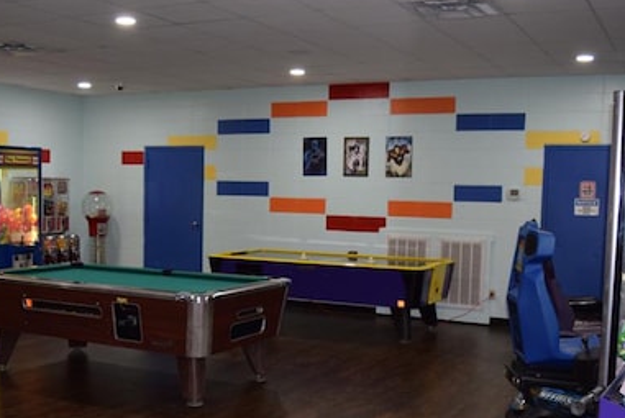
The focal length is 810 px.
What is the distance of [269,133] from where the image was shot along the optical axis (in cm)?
983

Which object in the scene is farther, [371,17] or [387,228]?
[387,228]

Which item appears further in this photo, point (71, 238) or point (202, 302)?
point (71, 238)

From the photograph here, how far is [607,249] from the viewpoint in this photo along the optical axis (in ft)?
10.3

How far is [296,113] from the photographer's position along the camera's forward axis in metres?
9.65

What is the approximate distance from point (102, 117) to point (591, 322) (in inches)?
304

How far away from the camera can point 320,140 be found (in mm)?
9538

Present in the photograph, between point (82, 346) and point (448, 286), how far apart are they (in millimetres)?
3652

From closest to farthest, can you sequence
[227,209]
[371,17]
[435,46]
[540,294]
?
[540,294], [371,17], [435,46], [227,209]

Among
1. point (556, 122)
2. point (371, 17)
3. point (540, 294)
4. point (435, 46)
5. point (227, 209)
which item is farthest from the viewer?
point (227, 209)

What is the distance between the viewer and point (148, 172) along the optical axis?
10.6m

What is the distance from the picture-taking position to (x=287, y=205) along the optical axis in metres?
9.78

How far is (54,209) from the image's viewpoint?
10163mm

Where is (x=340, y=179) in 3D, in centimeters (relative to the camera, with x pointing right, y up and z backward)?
(32, 34, -946)

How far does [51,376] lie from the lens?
5807mm

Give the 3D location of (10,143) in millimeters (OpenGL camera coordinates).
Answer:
(-3728, 812, -9857)

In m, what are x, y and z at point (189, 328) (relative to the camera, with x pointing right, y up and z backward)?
(-0.76, -0.74, -4.93)

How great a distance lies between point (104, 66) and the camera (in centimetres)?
813

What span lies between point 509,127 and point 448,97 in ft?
2.37

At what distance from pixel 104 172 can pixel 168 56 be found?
12.9 feet

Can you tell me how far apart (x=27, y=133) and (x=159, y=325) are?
598 centimetres

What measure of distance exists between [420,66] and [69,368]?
4299mm
